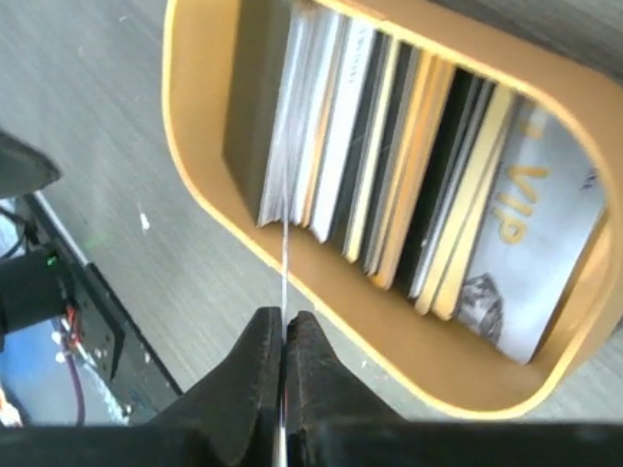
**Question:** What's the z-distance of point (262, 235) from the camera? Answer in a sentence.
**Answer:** It's about 24.2 centimetres away.

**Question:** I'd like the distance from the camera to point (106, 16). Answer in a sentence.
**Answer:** It's 36.6 centimetres away.

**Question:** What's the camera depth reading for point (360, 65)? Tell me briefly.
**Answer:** Somewhere near 19.2 centimetres.

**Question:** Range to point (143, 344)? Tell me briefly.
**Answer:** 47.0 centimetres from the camera.

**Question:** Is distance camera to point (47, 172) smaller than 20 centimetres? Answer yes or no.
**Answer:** no

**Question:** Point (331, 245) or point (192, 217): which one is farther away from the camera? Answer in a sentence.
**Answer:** Point (192, 217) is deeper.

